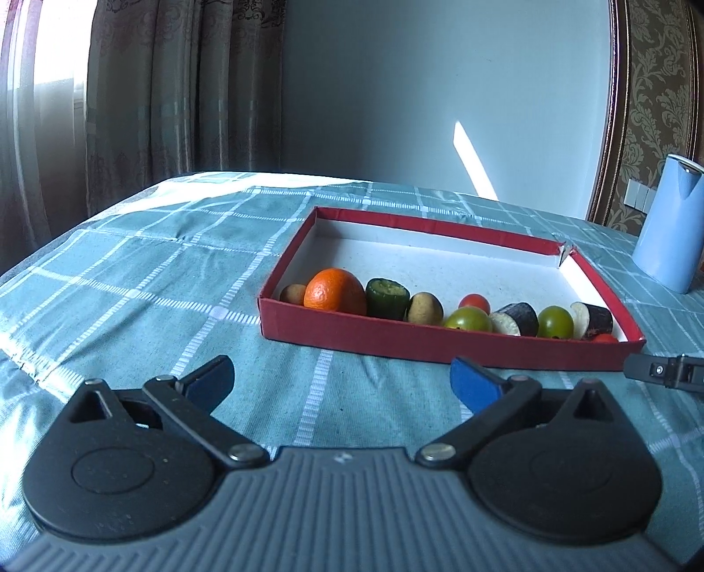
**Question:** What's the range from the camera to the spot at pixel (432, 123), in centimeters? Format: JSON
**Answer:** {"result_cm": 100.6}

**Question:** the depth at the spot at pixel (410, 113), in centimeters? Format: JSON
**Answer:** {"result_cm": 102.0}

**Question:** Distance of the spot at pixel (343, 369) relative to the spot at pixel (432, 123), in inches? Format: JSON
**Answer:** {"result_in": 41.3}

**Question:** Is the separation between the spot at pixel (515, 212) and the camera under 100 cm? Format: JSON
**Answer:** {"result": true}

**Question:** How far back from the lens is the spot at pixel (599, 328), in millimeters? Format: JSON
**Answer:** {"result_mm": 205}

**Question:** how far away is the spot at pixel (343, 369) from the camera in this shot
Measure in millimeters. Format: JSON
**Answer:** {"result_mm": 196}

